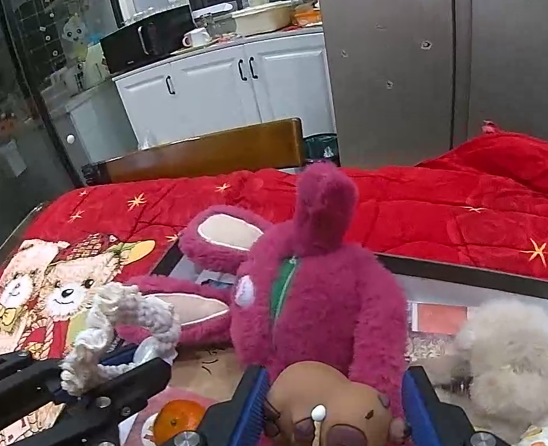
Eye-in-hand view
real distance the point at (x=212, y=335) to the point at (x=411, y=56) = 38.9 in.
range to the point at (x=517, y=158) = 11.3 in.
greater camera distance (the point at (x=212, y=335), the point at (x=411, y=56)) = The point at (x=411, y=56).
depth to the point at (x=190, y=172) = 22.7 in.
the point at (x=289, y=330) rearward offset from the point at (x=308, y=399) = 2.7 in.
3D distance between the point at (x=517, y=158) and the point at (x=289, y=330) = 11.4 in.
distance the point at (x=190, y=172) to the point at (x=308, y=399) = 20.6 in.
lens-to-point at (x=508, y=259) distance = 8.9 in.
